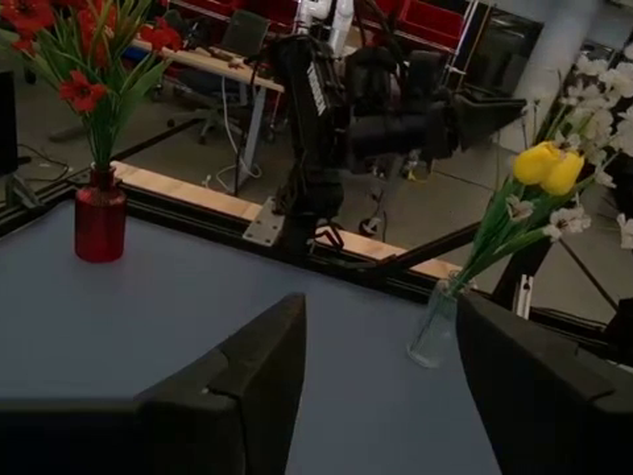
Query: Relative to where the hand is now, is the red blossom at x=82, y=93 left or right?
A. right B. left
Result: B
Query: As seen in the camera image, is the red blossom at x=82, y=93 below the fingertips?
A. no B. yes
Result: A
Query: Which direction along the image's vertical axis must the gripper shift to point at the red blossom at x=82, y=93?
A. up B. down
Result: A
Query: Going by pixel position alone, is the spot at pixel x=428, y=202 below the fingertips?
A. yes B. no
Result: B
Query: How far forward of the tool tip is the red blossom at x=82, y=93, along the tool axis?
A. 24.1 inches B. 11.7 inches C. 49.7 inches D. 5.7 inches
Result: B
